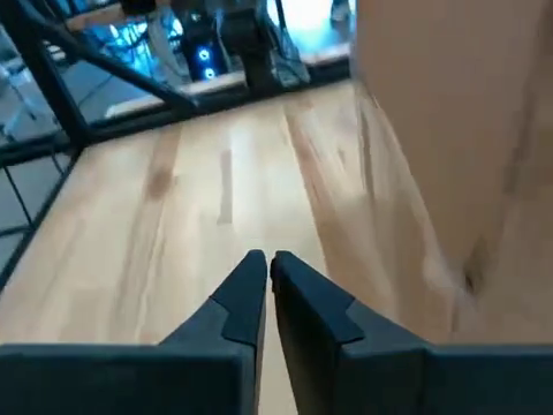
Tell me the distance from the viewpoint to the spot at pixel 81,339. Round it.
30 centimeters or so.
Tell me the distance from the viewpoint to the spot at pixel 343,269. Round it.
31 centimeters or so.
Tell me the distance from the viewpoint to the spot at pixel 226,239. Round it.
36 centimeters or so.
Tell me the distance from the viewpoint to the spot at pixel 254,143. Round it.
48 centimeters or so.
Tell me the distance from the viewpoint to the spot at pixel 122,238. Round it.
40 centimeters or so.
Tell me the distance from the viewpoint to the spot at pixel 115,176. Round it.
50 centimeters or so.
